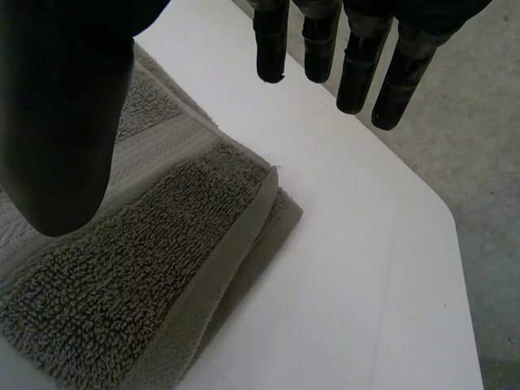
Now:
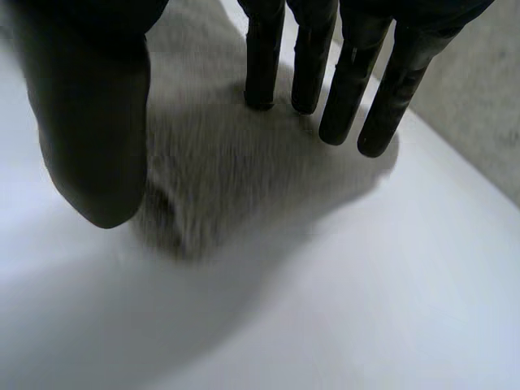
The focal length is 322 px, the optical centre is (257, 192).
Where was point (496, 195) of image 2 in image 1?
[293, 68]
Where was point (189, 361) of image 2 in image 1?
out of view
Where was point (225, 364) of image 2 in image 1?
out of view
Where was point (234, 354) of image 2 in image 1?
out of view
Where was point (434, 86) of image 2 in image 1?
out of view
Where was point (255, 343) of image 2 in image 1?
out of view
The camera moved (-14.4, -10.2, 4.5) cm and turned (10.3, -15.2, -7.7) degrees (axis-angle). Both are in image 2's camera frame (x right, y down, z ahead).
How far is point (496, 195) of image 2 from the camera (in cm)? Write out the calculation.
Same point in image 1: (293, 68)
Lens distortion: small
With the camera's turn undone = (293, 68) rotated by (-10.3, 15.2, 7.7) degrees = (393, 136)
Disparity in x = 393 - 496 = -103 px
Pixels from centre = 393 - 257 = 136 px
Depth = (focal length · move right - pixels from centre · move ahead) / disparity = (322 · (-14.4) - 136 · 4.5) / (-103) = (-4636.8 - 612) / (-103) = -5248.8 / (-103) = 51.0 cm
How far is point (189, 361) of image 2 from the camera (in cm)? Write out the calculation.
Same point in image 1: out of view, so can't triangulate
Depth ≈ 12.2 cm
